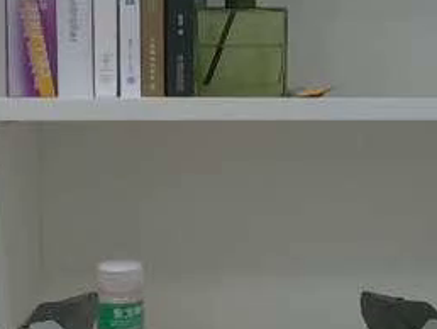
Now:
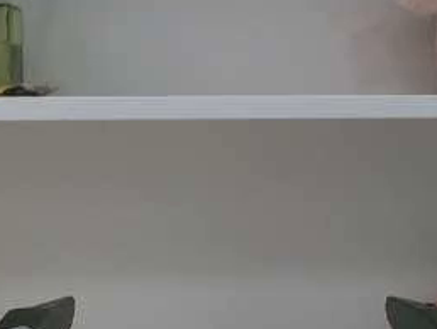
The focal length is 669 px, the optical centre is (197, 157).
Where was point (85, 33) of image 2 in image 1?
[310, 37]
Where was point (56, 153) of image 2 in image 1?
[280, 153]
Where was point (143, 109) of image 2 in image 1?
out of view
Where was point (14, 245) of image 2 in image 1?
[237, 241]
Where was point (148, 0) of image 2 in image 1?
[369, 7]
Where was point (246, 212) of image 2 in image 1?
out of view
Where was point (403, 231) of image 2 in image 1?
out of view
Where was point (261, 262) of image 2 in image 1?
out of view
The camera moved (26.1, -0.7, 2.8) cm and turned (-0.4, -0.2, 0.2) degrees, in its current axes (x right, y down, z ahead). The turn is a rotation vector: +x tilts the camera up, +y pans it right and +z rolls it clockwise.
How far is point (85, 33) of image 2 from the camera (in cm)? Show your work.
Match in image 1: (310, 37)
Lens distortion: small
With the camera's turn undone = (310, 37) rotated by (0.4, 0.2, -0.2) degrees = (312, 32)
Shift in x = 312 − 85 = 227 px
Pixels from centre = 312 − 197 = 115 px
Depth = (focal length × move right − pixels from centre × move ahead) ÷ shift = (669 × 26.1 − 115 × 2.8) ÷ 227 = (17460.9 − 322) ÷ 227 = 17138.9 ÷ 227 = 75.5 cm
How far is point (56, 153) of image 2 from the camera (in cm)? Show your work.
Match in image 1: (280, 153)
Lens distortion: small
With the camera's turn undone = (280, 153) rotated by (0.4, 0.2, -0.2) degrees = (282, 148)
Shift in x = 282 − 56 = 226 px
Pixels from centre = 282 − 197 = 85 px
Depth = (focal length × move right − pixels from centre × move ahead) ÷ shift = (669 × 26.1 − 85 × 2.8) ÷ 226 = (17460.9 − 238) ÷ 226 = 17222.9 ÷ 226 = 76.2 cm
